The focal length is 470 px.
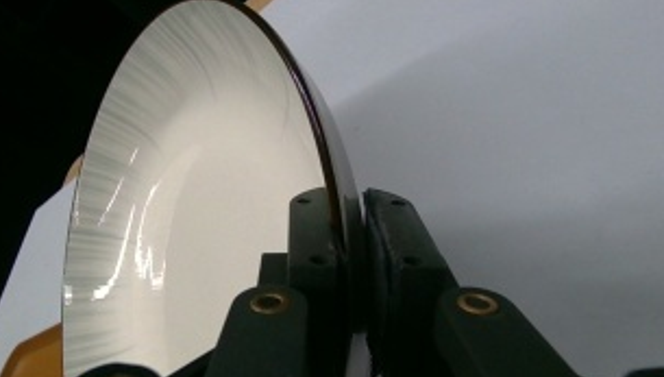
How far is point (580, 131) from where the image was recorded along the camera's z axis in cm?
15.8

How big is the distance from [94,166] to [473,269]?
0.161 metres

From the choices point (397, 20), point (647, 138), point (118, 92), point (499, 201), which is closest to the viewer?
point (647, 138)

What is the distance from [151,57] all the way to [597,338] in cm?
17.5

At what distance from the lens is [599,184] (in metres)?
0.147

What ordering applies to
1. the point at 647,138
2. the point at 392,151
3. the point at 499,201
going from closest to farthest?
the point at 647,138, the point at 499,201, the point at 392,151

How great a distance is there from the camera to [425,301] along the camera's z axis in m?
0.074

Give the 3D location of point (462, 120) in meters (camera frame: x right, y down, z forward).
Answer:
(0.052, -0.027, 0.196)

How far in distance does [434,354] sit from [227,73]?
0.411 ft

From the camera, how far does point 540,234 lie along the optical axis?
0.152 meters

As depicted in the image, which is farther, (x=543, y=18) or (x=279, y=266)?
(x=543, y=18)

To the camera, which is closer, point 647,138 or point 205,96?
point 647,138

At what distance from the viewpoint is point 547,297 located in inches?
5.58

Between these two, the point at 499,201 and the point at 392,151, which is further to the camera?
the point at 392,151

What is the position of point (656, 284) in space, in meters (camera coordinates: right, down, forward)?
(0.084, 0.025, 0.126)

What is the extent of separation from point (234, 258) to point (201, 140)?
0.166 ft

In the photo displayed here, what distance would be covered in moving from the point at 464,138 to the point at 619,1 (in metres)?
0.069

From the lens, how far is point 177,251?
0.188m

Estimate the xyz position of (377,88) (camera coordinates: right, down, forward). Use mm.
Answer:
(23, -51, 245)

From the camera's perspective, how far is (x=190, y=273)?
180 mm

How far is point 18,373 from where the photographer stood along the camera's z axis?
1.382 feet

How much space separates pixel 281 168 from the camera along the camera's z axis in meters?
0.155

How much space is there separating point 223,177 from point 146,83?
0.050 meters
